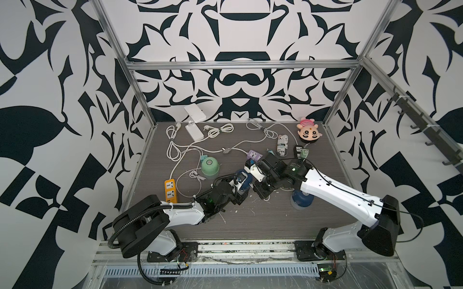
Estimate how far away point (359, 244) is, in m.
0.501
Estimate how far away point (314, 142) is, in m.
1.096
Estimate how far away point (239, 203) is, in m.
0.787
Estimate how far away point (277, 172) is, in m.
0.568
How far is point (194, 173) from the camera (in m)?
0.966
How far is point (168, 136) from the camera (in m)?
1.126
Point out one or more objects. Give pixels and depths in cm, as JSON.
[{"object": "green charger adapter", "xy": [303, 153], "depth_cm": 98.1}, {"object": "blue cordless grinder front", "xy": [300, 200], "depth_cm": 80.2}, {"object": "purple power strip", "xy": [250, 152], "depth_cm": 104.4}, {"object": "cream thick power cord", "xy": [226, 150], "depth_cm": 104.9}, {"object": "white folding desk lamp", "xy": [196, 115], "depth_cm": 91.0}, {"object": "pink cartoon face toy", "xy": [308, 132], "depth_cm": 106.5}]
